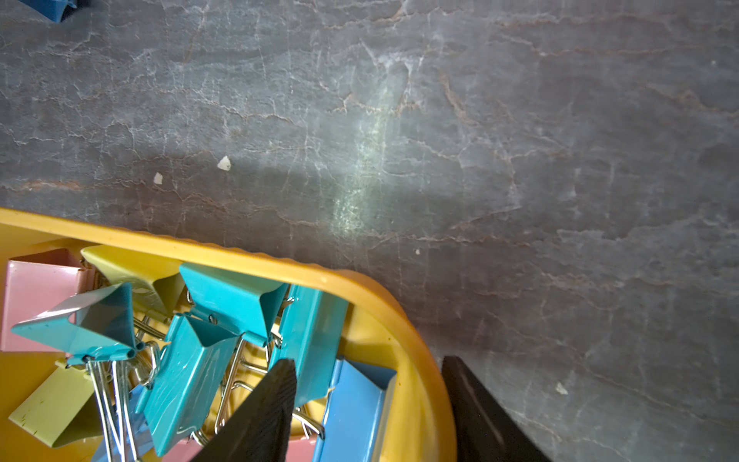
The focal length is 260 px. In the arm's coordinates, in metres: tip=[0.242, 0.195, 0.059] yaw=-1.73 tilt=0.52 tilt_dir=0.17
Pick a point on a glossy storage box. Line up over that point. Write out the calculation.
Glossy storage box: at (381, 340)
Going straight down, the gripper lands at: (381, 331)
Error right in the image ≈ 0.000 m
Error up in the image ≈ -0.005 m
Image right, in the arm's axes = (cos(yaw), sin(yaw)) = (cos(-1.73), sin(-1.73)) = (-0.159, -0.987)
Image up, in the arm's axes = (-sin(yaw), cos(yaw)) = (0.987, -0.159)
Move = error right · image right + error up · image up = 0.000 · (-0.159, -0.987) + (-0.005) · (0.987, -0.159) = (-0.005, 0.001) m
Target = tip + move = (0.242, 0.195) + (-0.005, 0.001) = (0.237, 0.196) m
Length of the move = √((-0.005)² + 0.001²) = 0.005 m
Lined up before the move (within 0.02 m)? 0.005 < 0.02, so yes
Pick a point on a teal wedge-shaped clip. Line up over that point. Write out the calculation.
Teal wedge-shaped clip: at (239, 300)
Going straight down, the gripper lands at: (381, 331)
Error right in the image ≈ -0.067 m
Error up in the image ≈ 0.018 m
Image right, in the arm's axes = (cos(yaw), sin(yaw)) = (cos(-1.73), sin(-1.73)) = (-0.159, -0.987)
Image up, in the arm's axes = (-sin(yaw), cos(yaw)) = (0.987, -0.159)
Move = error right · image right + error up · image up = -0.067 · (-0.159, -0.987) + 0.018 · (0.987, -0.159) = (0.028, 0.063) m
Target = tip + move = (0.242, 0.195) + (0.028, 0.063) = (0.270, 0.258) m
Length of the move = √(0.028² + 0.063²) = 0.069 m
Lined up before the move (within 0.02 m)? 0.069 ≥ 0.02, so no
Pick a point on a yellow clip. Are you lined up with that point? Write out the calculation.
Yellow clip: at (150, 272)
Going straight down, the gripper lands at: (381, 331)
Error right in the image ≈ -0.123 m
Error up in the image ≈ 0.029 m
Image right, in the arm's axes = (cos(yaw), sin(yaw)) = (cos(-1.73), sin(-1.73)) = (-0.159, -0.987)
Image up, in the arm's axes = (-sin(yaw), cos(yaw)) = (0.987, -0.159)
Move = error right · image right + error up · image up = -0.123 · (-0.159, -0.987) + 0.029 · (0.987, -0.159) = (0.048, 0.117) m
Target = tip + move = (0.242, 0.195) + (0.048, 0.117) = (0.290, 0.312) m
Length of the move = √(0.048² + 0.117²) = 0.126 m
Lined up (within 0.02 m)? 0.126 ≥ 0.02, so no
